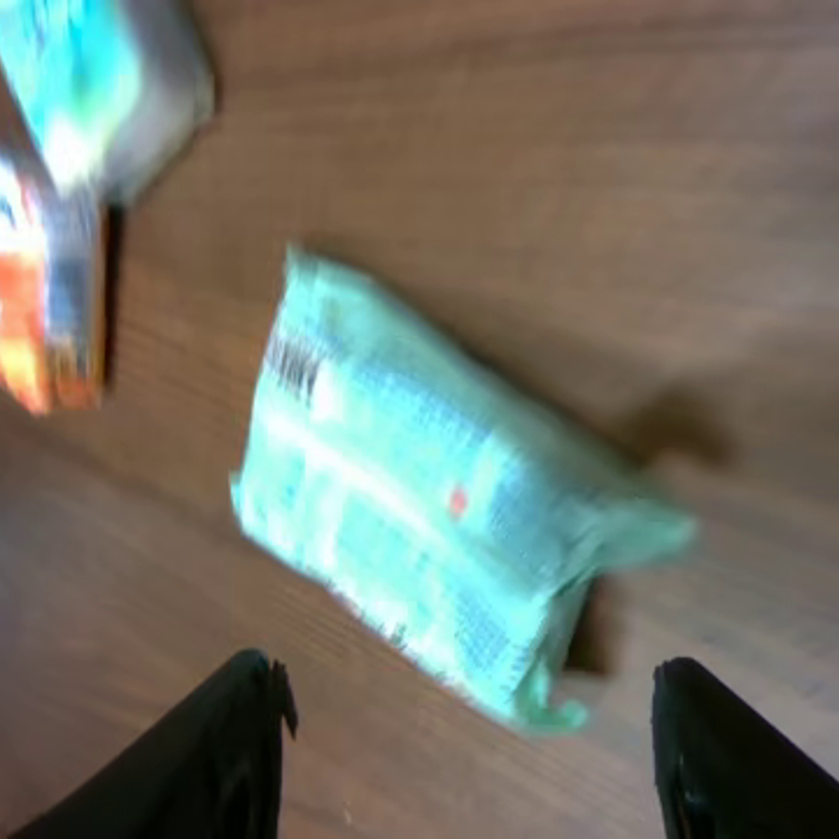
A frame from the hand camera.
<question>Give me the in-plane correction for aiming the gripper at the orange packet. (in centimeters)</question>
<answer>14.2 cm left / 2.8 cm up</answer>
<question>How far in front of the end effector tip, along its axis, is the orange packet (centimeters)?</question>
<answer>15.6 cm</answer>
